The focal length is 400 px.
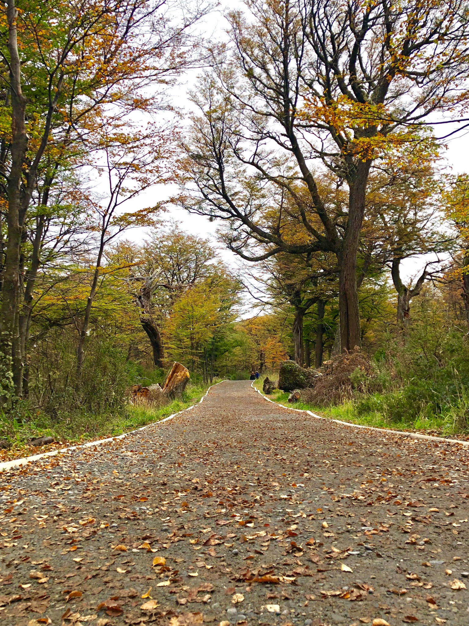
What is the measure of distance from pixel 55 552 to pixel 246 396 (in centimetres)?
1663

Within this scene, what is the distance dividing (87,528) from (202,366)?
30881mm

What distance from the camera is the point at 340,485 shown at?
3.55m

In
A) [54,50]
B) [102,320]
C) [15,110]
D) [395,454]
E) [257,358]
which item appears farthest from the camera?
[257,358]

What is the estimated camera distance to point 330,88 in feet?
42.5

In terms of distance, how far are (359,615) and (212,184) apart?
1536cm

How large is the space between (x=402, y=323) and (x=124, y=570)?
10455mm

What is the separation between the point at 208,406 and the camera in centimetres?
1372

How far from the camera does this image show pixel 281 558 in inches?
88.4

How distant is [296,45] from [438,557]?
14375 millimetres

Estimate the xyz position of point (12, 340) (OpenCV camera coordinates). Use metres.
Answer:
(-3.28, 0.40, 5.96)

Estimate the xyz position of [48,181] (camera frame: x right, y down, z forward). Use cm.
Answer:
(-460, -325, 997)

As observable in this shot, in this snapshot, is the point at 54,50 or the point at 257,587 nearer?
the point at 257,587

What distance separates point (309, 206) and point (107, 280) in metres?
7.23

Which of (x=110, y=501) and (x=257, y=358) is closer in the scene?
(x=110, y=501)

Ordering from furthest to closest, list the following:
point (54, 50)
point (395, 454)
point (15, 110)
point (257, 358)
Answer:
point (257, 358) > point (54, 50) > point (15, 110) > point (395, 454)

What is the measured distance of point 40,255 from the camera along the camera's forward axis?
10102mm

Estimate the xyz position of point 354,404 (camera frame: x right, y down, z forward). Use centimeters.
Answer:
(266, 203, 895)

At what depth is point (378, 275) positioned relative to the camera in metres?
23.6

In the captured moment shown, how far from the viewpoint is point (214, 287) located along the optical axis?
28750 mm

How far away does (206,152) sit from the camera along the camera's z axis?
50.2ft

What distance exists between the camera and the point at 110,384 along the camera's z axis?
28.3 ft
